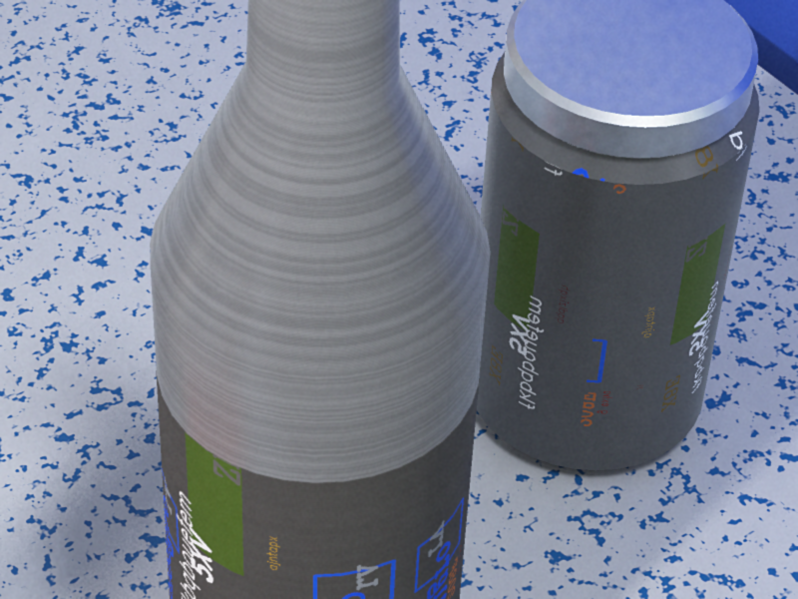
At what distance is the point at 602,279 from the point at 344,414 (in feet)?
0.558

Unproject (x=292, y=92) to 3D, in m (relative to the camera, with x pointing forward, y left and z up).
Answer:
(0.451, 0.021, 0.042)

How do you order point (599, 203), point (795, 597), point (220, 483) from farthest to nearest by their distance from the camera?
point (795, 597) → point (599, 203) → point (220, 483)

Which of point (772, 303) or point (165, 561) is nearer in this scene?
point (165, 561)

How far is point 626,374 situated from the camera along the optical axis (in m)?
0.666

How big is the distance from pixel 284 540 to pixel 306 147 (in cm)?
10.5

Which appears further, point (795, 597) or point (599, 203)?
point (795, 597)

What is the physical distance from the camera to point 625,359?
661 millimetres

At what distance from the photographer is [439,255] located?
479 millimetres

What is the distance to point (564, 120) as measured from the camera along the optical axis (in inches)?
23.92

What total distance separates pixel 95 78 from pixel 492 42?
150 millimetres

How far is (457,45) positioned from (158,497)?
245 millimetres

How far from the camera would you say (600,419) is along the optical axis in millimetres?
679

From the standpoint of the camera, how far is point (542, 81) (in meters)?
0.610

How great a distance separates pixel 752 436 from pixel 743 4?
232 mm

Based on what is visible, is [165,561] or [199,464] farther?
[165,561]

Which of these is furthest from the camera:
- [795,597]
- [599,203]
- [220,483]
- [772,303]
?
[772,303]

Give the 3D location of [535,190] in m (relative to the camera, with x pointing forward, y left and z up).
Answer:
(0.627, -0.038, 0.030)

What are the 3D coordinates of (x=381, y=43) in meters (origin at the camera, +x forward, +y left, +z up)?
(0.448, 0.003, 0.051)

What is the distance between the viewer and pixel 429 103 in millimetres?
826

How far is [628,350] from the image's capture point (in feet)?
2.161

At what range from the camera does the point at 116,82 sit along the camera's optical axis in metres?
0.828

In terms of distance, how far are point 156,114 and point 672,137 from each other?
0.267 metres
